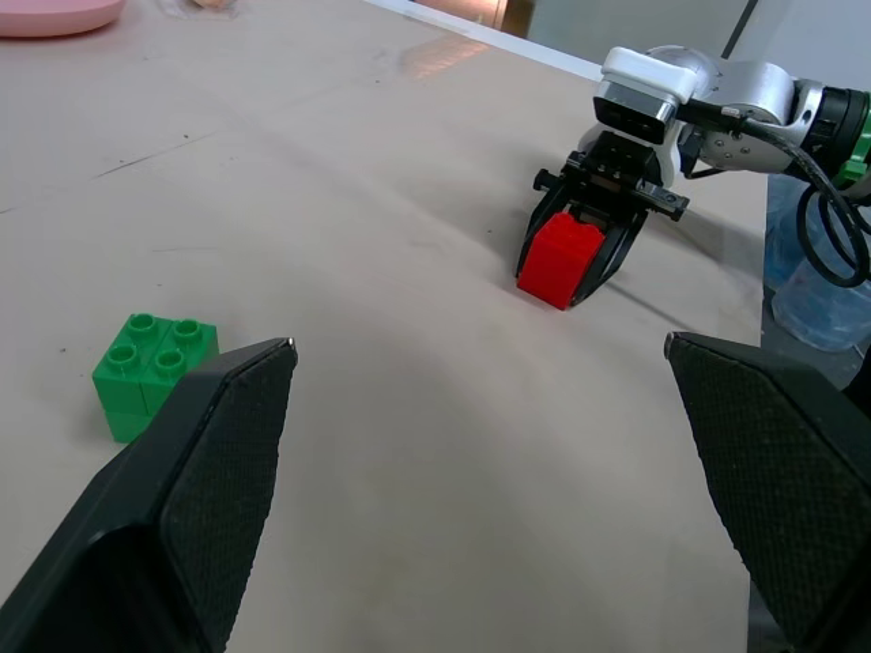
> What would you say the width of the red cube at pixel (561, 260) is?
32 millimeters.
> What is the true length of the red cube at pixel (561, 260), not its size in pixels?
47 millimeters.
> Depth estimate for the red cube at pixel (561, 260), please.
290 millimeters.
